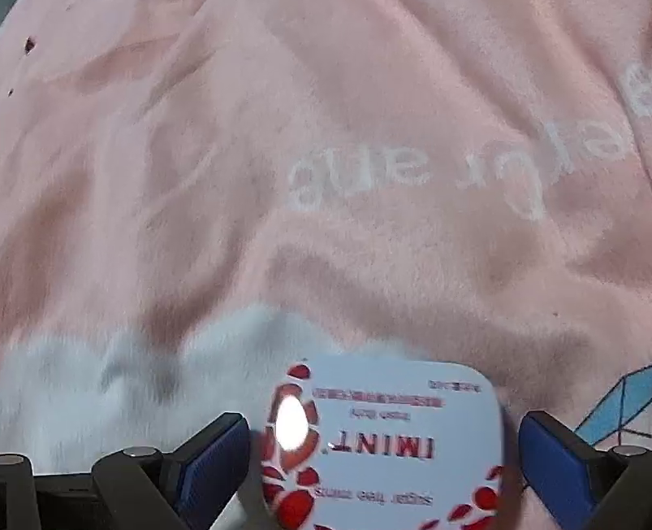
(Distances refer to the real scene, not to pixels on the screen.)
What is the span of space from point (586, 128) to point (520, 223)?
0.035 meters

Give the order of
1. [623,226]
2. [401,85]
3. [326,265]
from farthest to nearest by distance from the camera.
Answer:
[401,85] > [326,265] > [623,226]

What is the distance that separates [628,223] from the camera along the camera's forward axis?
15.2 cm

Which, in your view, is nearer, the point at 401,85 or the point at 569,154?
the point at 569,154

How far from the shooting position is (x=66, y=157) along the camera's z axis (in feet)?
0.720

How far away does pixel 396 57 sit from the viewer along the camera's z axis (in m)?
0.212

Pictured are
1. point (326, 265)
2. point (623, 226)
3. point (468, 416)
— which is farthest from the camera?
point (326, 265)

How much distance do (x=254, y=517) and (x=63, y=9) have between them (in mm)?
436

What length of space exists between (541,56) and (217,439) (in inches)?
5.89

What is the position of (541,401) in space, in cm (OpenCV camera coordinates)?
(5.5, 3.5, 14.6)

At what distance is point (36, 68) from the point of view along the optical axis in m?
0.368

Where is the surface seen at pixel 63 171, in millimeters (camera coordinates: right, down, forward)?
(-99, -35, 211)

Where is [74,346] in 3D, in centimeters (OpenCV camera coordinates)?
(-7.4, 2.3, 16.6)

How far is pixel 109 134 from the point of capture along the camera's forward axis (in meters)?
0.223

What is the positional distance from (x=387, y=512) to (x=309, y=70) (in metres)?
0.159

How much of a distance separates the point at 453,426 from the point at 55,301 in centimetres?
12.3

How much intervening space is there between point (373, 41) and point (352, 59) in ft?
0.038

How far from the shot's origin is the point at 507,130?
0.584 feet

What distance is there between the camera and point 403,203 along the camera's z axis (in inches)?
7.08

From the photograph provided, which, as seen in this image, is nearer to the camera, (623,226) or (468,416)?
(468,416)

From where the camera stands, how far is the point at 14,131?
9.48 inches

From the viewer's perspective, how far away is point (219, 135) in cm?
21.1

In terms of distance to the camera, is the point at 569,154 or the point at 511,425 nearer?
the point at 511,425
